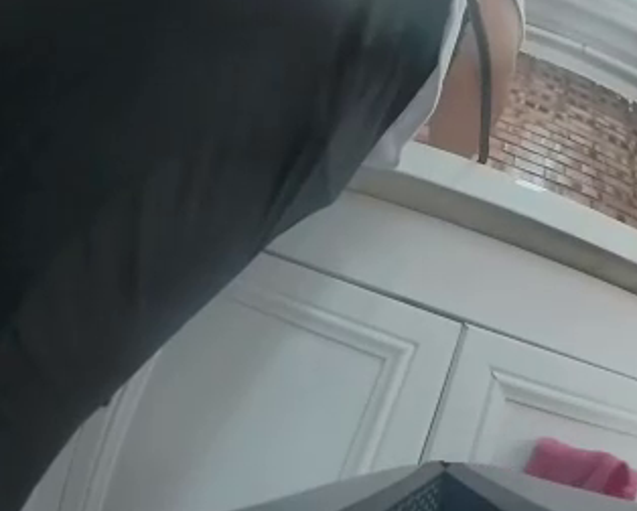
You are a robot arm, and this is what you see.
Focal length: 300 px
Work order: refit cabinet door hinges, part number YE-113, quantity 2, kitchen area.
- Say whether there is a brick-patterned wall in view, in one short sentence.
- Yes, a brick-patterned wall is in view.
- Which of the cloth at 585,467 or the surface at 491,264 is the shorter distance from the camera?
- the cloth at 585,467
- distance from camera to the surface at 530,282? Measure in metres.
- approximately 0.222m
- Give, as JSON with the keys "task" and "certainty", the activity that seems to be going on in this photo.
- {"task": "unclear; someone in dark clothing is standing close to a counter with cabinets", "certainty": "low"}
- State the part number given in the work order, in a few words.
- YE-113
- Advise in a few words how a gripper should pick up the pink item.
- Pinch a loose fold gently
